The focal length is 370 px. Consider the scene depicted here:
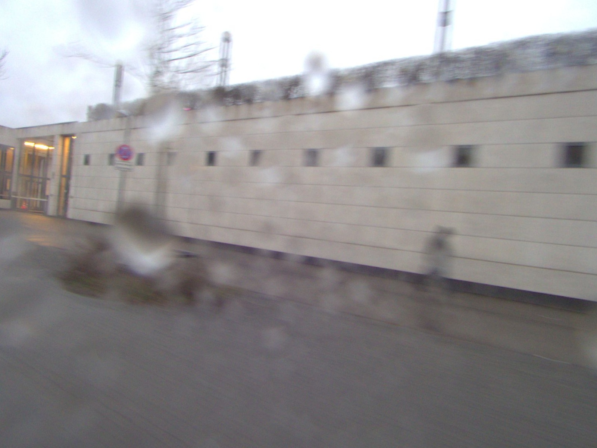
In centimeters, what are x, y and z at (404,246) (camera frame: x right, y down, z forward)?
(315, 66, 1118)

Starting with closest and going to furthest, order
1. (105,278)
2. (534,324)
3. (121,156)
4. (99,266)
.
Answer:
(105,278) < (99,266) < (534,324) < (121,156)

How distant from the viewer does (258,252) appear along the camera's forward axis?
13803 mm

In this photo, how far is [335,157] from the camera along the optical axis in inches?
492

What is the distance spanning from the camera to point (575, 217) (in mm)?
9267

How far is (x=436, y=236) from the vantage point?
30.6 feet

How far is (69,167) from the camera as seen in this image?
21616 millimetres

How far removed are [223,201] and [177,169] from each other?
3152mm

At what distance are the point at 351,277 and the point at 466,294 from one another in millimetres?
2920

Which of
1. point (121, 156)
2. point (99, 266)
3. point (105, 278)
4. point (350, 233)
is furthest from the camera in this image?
point (121, 156)

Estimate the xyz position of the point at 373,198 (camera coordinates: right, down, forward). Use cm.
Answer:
(235, -76, 1177)

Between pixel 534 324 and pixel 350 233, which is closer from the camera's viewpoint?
pixel 534 324

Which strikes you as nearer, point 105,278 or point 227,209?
point 105,278

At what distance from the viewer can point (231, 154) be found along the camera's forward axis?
14874 mm

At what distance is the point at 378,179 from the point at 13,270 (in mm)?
9616

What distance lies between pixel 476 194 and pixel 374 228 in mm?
2934

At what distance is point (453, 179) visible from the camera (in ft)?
35.0

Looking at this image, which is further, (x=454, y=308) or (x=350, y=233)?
(x=350, y=233)

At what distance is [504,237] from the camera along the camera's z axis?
995 centimetres

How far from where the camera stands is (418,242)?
11.0 metres

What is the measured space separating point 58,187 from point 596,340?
25.5m

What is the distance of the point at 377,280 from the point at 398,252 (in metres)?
1.40

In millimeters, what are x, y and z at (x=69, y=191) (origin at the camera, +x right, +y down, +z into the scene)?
(-13331, -1842, 20756)
